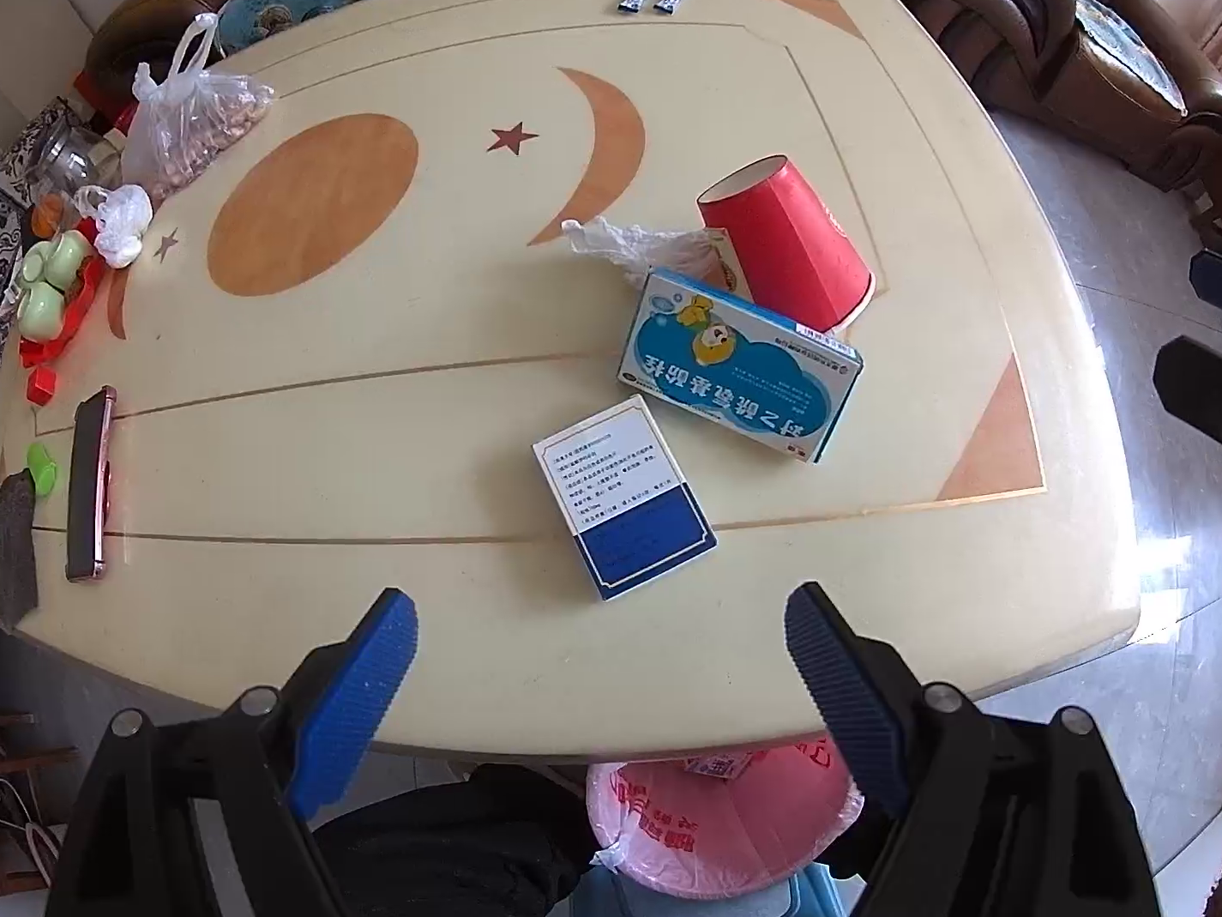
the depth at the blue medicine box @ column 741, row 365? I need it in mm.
248

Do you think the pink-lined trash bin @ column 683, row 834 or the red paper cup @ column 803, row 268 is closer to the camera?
red paper cup

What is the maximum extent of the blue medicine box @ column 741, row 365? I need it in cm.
11.2

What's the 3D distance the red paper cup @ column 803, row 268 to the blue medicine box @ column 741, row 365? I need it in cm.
5.7

